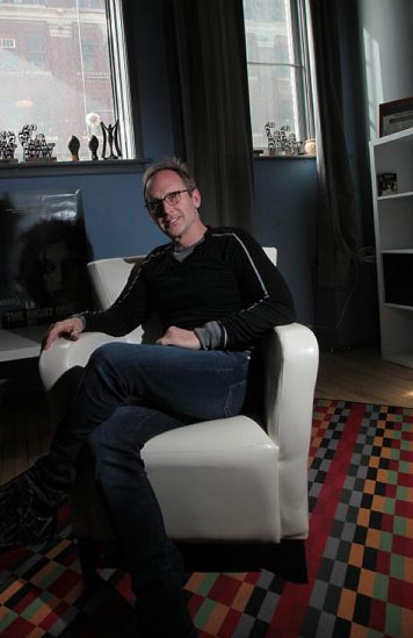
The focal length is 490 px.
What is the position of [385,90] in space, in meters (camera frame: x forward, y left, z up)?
(3.17, -1.17, 1.49)

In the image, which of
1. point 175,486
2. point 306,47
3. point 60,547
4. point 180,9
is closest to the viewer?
point 175,486

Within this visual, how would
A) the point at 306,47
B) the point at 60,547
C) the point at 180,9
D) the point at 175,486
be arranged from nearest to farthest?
the point at 175,486, the point at 60,547, the point at 180,9, the point at 306,47

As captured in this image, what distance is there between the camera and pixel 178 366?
125cm

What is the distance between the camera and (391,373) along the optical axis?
286cm

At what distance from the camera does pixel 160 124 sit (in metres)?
2.91

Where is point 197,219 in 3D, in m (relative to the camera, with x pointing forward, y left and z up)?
(1.62, 0.03, 0.33)

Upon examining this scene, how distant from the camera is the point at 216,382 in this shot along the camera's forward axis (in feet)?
4.21

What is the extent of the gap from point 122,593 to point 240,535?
13.4 inches

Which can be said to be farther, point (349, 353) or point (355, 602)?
point (349, 353)

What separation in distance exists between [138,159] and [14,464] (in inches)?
70.3

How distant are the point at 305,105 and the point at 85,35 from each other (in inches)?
61.8

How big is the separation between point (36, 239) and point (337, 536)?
2.12 metres

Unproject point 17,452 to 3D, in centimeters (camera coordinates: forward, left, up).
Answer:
(211, 81, -57)

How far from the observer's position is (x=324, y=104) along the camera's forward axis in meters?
3.12

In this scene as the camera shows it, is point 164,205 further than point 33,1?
No

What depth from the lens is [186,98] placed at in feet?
9.27

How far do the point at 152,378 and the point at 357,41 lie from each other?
10.4ft

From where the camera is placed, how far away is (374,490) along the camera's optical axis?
5.39 feet

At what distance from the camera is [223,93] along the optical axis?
2.88m

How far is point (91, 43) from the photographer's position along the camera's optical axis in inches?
117

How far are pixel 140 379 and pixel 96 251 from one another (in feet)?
5.86

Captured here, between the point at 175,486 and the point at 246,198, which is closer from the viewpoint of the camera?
the point at 175,486
